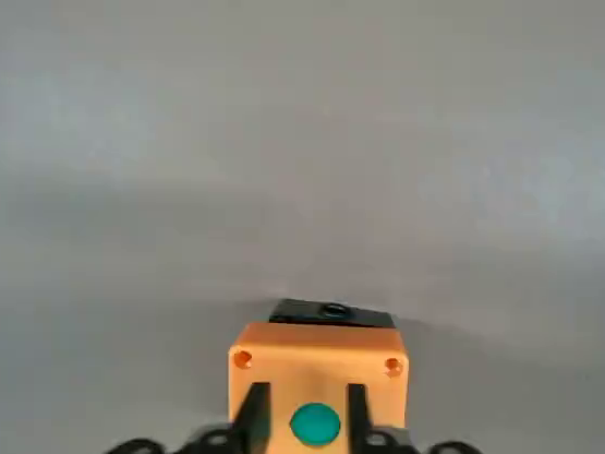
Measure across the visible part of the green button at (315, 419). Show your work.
Real size ~ 1.9 cm
Endpoints: (315, 403), (315, 446)
Apparent size = 446 - 403 = 43 px
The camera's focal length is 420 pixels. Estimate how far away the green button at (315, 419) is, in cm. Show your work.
Distance = focal length * real size / apparent size = 420 * 1.9 / 43 = 18.6 cm
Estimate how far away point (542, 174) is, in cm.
24.2
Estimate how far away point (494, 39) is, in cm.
23.0
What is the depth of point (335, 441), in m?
0.182
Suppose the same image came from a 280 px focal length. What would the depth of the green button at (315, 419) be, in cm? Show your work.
Distance = focal length * real size / apparent size = 280 * 1.9 / 43 = 12.4 cm
